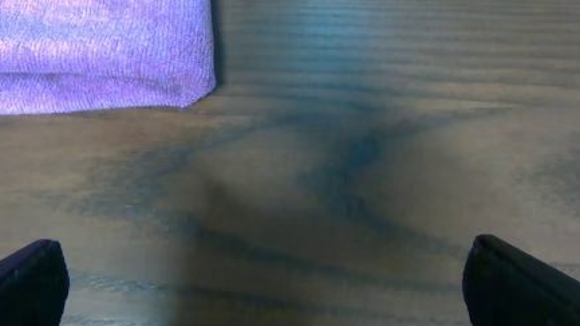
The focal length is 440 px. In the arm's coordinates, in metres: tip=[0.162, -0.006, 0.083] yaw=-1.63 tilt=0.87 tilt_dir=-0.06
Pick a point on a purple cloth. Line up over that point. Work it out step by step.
Purple cloth: pixel (47, 22)
Going straight down, the gripper lands at: (253, 277)
Gap right in the image ≈ -0.095 m
Gap up in the image ≈ 0.106 m
Image right, in the arm's axes = (cos(yaw), sin(yaw)) = (cos(-1.63), sin(-1.63)) = (-0.059, -0.998)
Image up, in the arm's axes = (-sin(yaw), cos(yaw)) = (0.998, -0.059)
Move = gap right * image right + gap up * image up = -0.095 * (-0.059, -0.998) + 0.106 * (0.998, -0.059) = (0.111, 0.089) m
Goal = tip + move = (0.162, -0.006) + (0.111, 0.089) = (0.273, 0.083) m
Length of the move = sqrt(0.111^2 + 0.089^2) = 0.142 m
Lined up to begin with (within 0.02 m)? 0.142 >= 0.02, so no
